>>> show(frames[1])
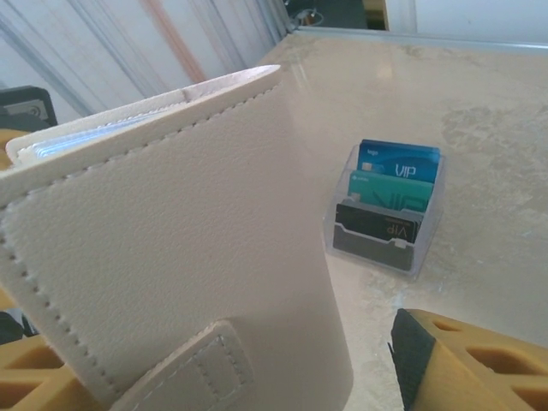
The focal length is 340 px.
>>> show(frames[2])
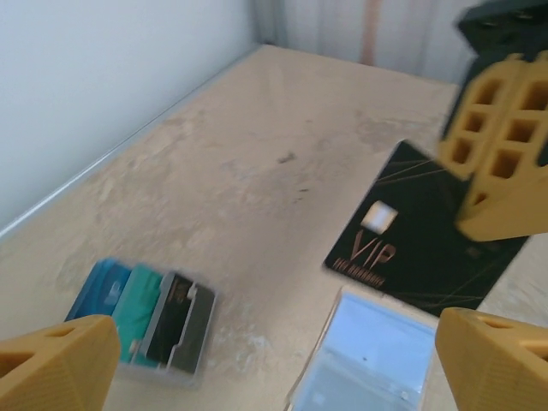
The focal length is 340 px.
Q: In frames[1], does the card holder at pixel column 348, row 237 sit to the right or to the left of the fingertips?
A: Right
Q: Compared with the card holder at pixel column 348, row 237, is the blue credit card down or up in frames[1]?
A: Up
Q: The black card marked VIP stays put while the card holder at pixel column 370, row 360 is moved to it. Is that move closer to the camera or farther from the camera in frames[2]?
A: Closer
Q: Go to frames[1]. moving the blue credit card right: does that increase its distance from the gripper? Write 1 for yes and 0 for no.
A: 1
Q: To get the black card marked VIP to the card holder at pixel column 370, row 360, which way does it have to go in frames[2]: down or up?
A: Down
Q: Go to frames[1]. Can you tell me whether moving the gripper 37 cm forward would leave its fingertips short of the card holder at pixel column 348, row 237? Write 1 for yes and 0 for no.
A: 0
